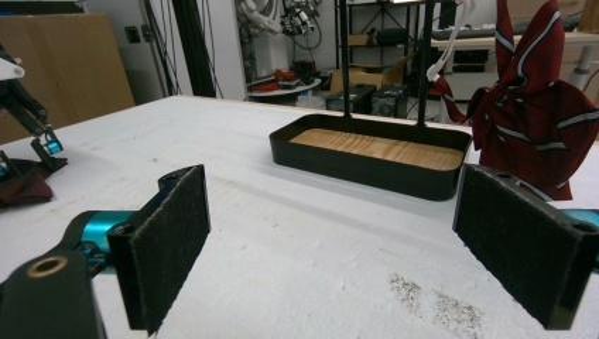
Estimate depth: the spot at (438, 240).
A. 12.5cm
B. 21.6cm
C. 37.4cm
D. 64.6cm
B. 21.6cm
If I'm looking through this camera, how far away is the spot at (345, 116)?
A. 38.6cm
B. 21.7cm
A. 38.6cm
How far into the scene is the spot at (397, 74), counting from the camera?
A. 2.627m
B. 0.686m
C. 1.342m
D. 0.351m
A. 2.627m
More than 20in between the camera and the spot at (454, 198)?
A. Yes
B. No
B. No
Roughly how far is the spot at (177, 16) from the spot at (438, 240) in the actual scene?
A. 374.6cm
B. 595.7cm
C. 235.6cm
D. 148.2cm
D. 148.2cm
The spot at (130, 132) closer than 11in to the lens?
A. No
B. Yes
A. No
